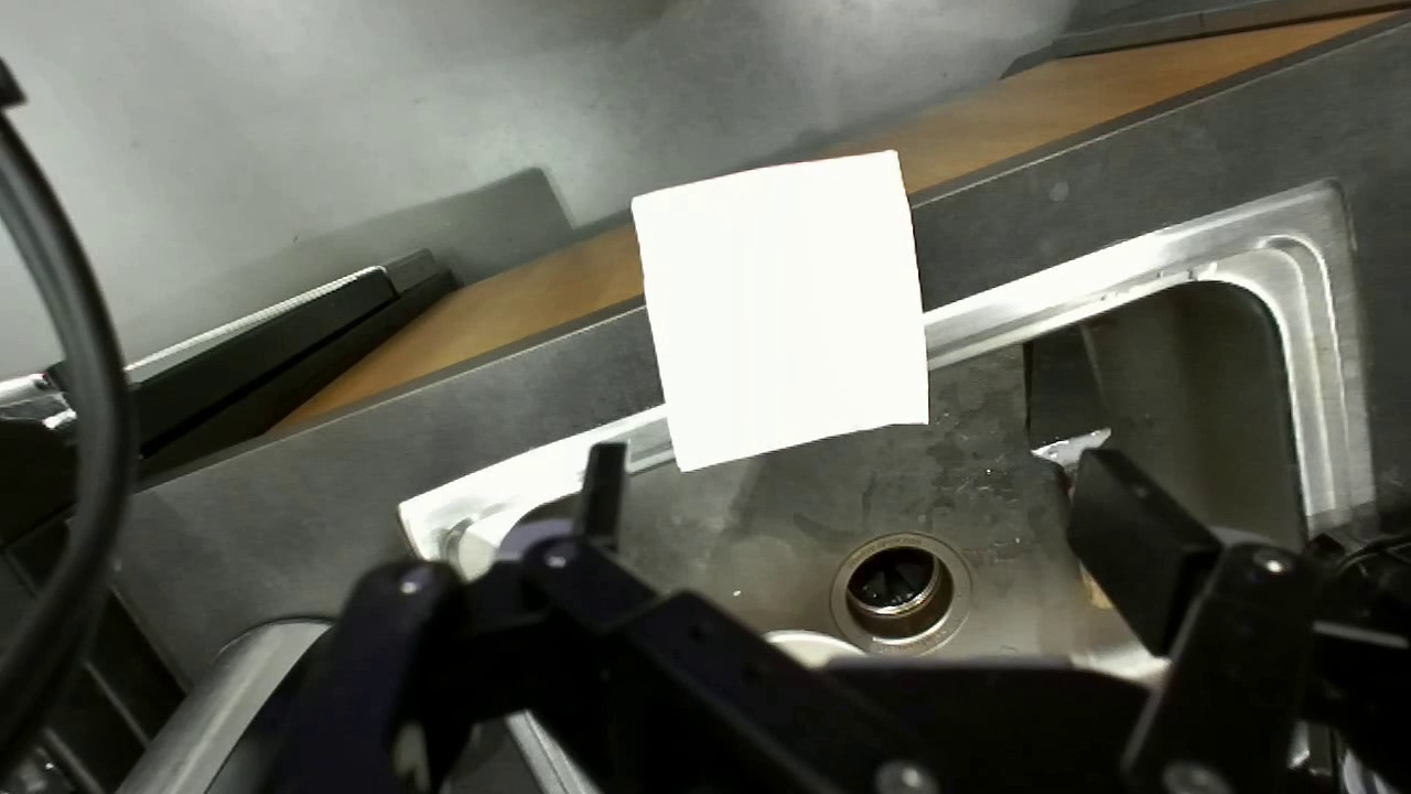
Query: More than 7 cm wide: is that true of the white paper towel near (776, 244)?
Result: yes
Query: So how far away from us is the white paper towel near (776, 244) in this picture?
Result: It's roughly 42.5 cm from the lens.
